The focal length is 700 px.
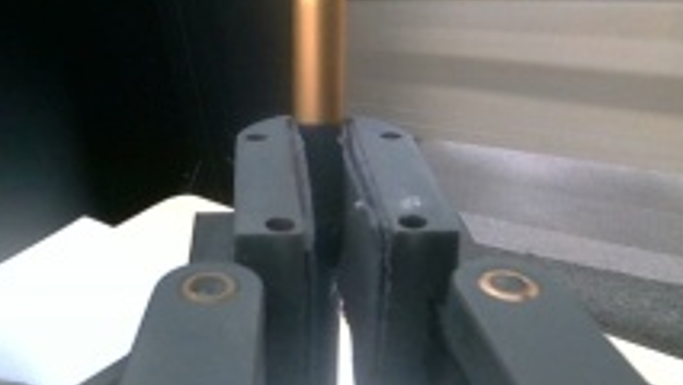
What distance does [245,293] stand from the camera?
0.226 feet

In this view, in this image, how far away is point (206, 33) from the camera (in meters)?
1.418

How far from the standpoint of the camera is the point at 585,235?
1.687 m

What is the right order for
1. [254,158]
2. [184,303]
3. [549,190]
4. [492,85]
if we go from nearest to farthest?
[184,303], [254,158], [492,85], [549,190]

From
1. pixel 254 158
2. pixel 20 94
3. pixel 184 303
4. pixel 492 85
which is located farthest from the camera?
pixel 492 85

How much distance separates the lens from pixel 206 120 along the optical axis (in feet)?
5.033

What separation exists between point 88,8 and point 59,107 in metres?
0.224

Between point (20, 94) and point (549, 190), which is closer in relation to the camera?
point (20, 94)

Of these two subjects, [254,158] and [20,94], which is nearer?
[254,158]

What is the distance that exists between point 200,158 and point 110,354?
3.895ft

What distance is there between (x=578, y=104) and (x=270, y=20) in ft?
2.069

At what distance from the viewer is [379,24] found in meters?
1.636

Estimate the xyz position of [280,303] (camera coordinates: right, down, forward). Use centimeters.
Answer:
(-0.7, 1.2, 7.9)

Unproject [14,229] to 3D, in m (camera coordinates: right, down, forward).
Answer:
(-0.672, 0.078, 1.374)

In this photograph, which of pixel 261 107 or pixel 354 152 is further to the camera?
pixel 261 107

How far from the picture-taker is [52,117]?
4.573ft

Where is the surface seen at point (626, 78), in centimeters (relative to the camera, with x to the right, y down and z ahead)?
(52.5, -21.5, 134.9)

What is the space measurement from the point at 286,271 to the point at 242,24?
4.366ft

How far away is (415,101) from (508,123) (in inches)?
9.08

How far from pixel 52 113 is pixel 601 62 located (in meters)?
1.094

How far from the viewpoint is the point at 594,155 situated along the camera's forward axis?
1458mm

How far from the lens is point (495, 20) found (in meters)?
1.455

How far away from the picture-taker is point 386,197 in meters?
0.083
